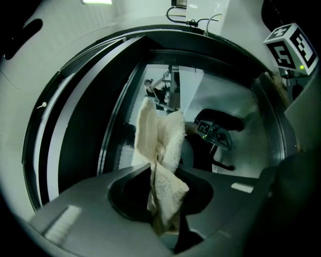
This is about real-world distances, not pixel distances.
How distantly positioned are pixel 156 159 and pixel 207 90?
2.081 ft

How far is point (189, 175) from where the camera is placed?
6.5cm

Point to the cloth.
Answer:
[162, 150]

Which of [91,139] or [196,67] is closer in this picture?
[91,139]

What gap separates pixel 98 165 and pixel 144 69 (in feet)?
1.338

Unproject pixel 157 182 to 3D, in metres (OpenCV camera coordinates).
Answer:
(-0.004, 0.065, 0.078)

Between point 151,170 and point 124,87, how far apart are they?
0.219 metres

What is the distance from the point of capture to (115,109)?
16.8cm

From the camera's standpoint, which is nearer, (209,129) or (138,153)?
(138,153)

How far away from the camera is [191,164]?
0.512 metres

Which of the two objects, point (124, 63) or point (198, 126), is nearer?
point (124, 63)

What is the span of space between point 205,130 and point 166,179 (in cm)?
33.7

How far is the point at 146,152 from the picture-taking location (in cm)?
9.7

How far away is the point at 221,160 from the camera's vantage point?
77.0 cm

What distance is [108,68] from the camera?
11.7cm

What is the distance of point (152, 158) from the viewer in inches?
3.71

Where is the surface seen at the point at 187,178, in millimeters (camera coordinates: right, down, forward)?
(28, 53, 67)

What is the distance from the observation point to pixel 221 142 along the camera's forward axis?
293mm
